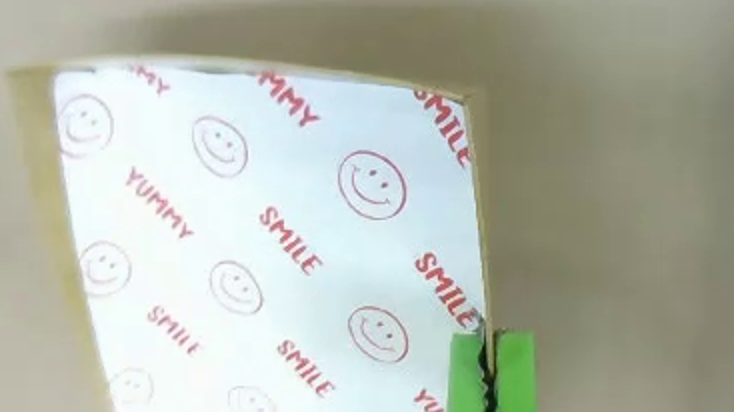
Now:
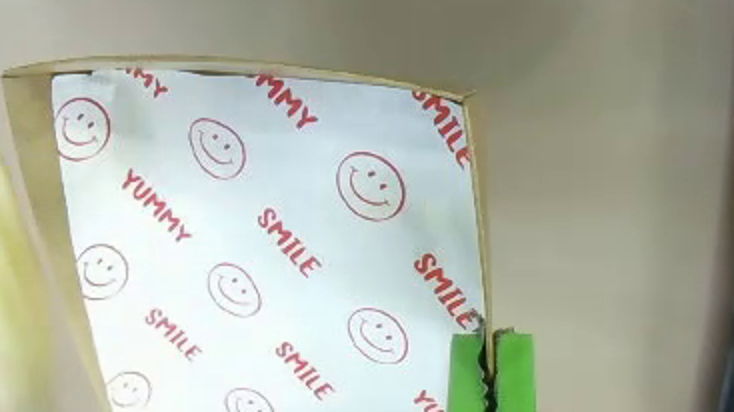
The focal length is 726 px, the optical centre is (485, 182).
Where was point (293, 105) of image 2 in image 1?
moved
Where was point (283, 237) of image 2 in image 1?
moved
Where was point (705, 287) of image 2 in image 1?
out of view
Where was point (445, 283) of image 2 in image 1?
moved
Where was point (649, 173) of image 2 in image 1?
out of view
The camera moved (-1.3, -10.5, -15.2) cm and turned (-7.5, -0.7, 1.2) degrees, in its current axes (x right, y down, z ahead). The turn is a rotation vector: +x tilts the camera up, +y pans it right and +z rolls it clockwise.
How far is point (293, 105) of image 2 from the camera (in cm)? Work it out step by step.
In image 1: it moved, so can't triangulate
Estimated depth ≈ 14.5 cm
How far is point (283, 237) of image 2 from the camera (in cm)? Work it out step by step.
In image 1: it moved, so can't triangulate
Estimated depth ≈ 16.1 cm
